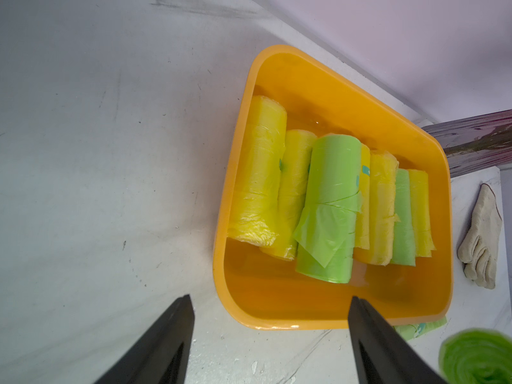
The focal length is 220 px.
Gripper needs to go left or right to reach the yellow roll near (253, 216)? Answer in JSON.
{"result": "left"}

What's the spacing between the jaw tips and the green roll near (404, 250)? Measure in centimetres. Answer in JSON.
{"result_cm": 26.8}

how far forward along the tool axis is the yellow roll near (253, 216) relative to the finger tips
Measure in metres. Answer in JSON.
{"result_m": 0.098}

